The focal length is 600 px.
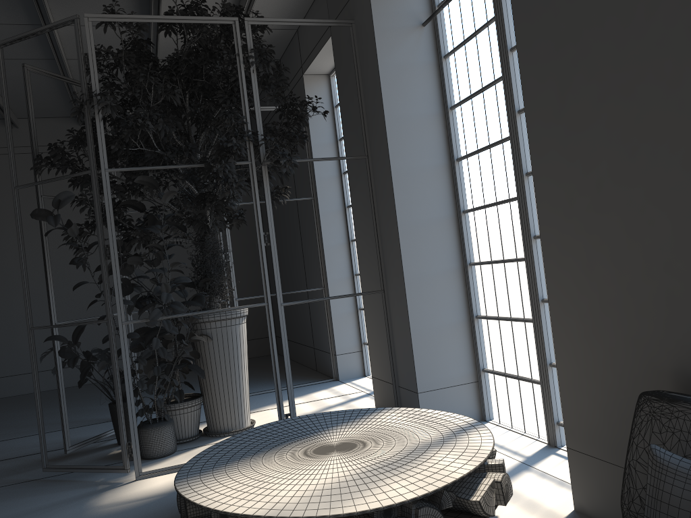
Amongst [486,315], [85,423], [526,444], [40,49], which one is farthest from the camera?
[40,49]

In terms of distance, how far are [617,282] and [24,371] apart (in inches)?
365

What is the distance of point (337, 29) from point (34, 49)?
391 cm

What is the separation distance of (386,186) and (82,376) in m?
2.79

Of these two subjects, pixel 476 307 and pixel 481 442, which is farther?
pixel 476 307

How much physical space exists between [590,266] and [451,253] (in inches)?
82.9

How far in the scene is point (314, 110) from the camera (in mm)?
5503

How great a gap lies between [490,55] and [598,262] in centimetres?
215

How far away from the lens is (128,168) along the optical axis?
14.4ft

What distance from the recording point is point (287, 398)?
21.6 ft

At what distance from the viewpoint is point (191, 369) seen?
517 centimetres

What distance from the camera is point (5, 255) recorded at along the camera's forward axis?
931 centimetres

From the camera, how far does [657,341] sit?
239cm

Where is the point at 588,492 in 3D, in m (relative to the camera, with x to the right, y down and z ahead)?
(1.17, 1.13, 2.88)

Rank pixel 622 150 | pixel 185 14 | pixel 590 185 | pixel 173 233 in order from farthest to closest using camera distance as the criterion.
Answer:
pixel 173 233 > pixel 185 14 > pixel 590 185 > pixel 622 150

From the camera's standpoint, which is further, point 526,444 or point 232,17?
point 232,17

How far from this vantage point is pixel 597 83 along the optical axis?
2544 millimetres

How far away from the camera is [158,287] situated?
438 centimetres

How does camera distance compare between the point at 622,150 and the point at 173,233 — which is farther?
the point at 173,233

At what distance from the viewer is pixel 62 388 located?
16.7 feet

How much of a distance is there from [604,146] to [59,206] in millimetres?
3521

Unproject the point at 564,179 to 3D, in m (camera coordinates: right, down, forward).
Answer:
(1.03, -0.37, 2.80)

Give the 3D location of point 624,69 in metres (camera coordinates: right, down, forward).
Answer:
(1.12, -0.76, 2.40)
